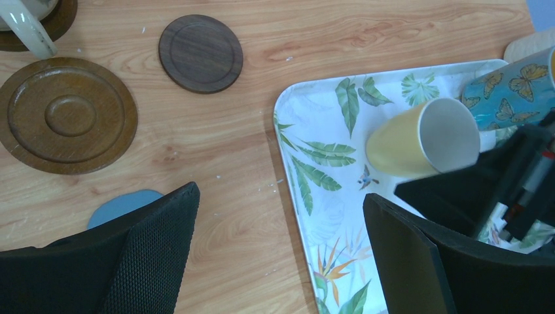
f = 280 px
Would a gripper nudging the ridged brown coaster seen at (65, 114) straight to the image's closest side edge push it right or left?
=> left
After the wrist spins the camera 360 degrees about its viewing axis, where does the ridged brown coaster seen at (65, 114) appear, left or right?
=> left
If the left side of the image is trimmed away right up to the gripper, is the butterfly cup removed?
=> no
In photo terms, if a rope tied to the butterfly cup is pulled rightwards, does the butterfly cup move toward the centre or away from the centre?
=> away from the centre
